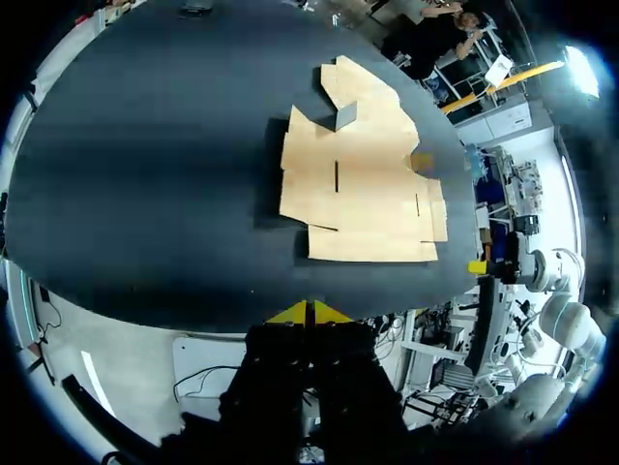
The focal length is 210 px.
If I'm looking through this camera, how far away is the dark counter seen at (146, 174), in meters? A rough figure will do. Leave out the unit.

0.14

Quick one: depth of the flat cardboard box seen at (363, 189), in meters? A rough figure will do. Leave out the unit.

0.27

Does the gap between the lens and pixel (156, 110) exceed 0.3 metres? Return a boolean.

false

distance from camera to pixel (180, 226), in meters? A rough figure will do. Leave out the unit.

0.16

whats closer to the camera pixel (282, 275) or pixel (452, 108)

pixel (282, 275)

Quick one: depth of pixel (291, 181), in meters? A rough figure will do. Leave out the unit.

0.21

